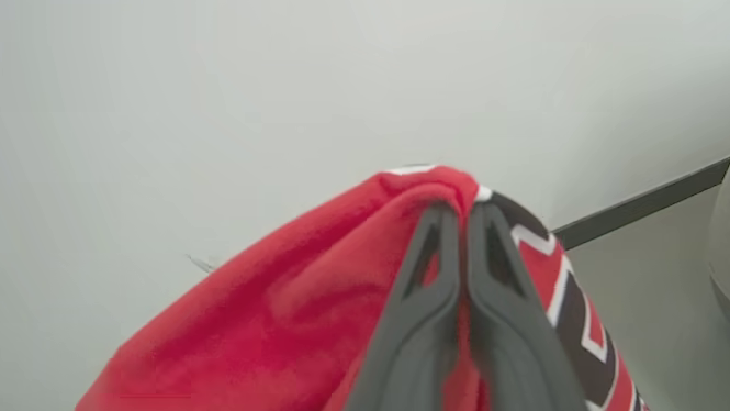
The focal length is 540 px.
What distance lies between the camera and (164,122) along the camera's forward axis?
1.719 feet

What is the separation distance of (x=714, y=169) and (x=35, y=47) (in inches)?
35.75

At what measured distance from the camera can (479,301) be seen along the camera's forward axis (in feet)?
0.26

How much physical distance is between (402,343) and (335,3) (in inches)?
18.96

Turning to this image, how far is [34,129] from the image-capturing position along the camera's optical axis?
49.9 cm

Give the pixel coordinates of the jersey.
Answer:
(231, 397)

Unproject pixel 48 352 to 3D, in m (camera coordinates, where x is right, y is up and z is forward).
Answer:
(-0.318, -0.149, 0.613)

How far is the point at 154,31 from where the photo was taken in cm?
48.3

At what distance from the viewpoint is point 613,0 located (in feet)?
1.91

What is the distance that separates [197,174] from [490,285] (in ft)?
1.68

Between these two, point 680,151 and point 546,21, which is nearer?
point 546,21

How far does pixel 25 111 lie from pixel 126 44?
3.88 inches

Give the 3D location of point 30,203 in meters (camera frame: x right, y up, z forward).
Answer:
(-0.293, 0.002, 0.530)

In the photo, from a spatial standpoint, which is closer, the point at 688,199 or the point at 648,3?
the point at 648,3

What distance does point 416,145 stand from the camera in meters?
0.61

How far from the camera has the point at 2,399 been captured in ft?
2.04

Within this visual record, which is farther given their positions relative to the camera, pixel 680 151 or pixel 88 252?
pixel 680 151

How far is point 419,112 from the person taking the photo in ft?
1.94
